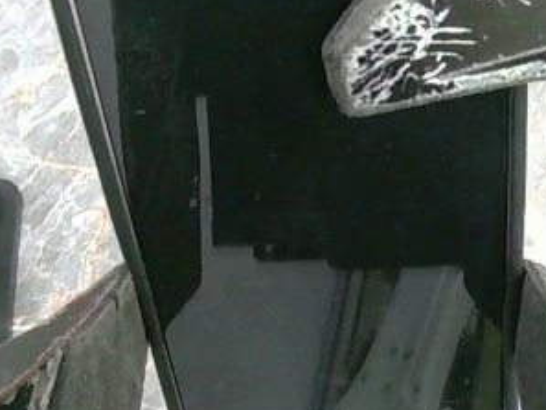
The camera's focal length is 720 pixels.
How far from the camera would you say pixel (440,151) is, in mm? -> 121 millimetres
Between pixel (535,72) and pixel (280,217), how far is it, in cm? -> 5.1 centimetres
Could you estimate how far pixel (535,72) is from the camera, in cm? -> 10.6 centimetres
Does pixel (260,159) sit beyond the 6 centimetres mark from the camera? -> yes
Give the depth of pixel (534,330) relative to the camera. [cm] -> 12.5 centimetres
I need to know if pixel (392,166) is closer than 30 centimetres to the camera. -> yes
